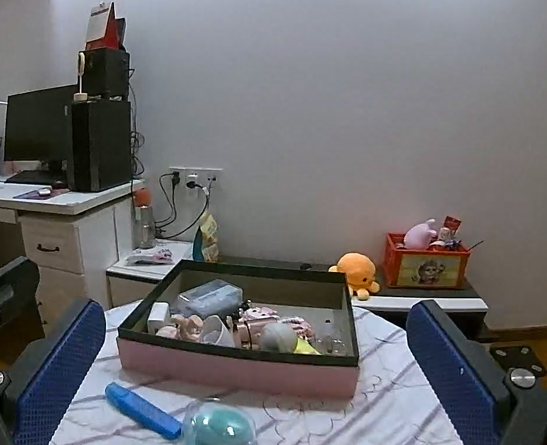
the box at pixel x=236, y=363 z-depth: 0.4 m
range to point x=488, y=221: 1.4 m
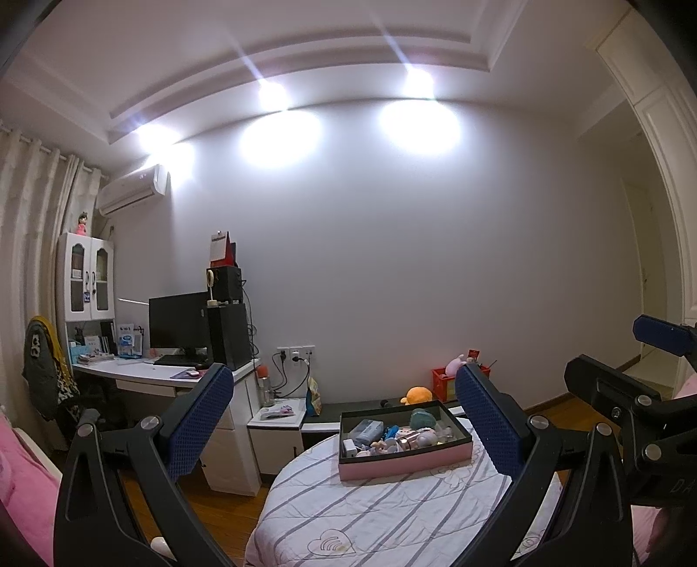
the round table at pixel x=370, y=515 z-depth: 0.3 m
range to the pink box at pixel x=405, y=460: 0.4 m
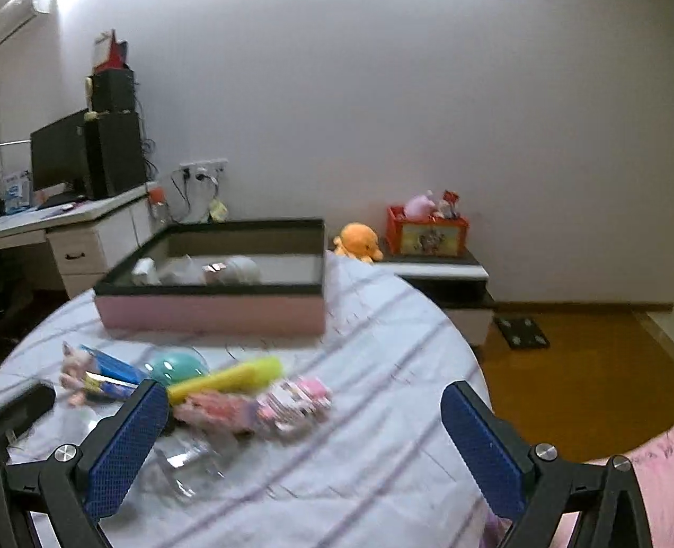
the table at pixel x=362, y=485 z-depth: 0.2 m
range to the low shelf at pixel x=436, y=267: 1.3 m
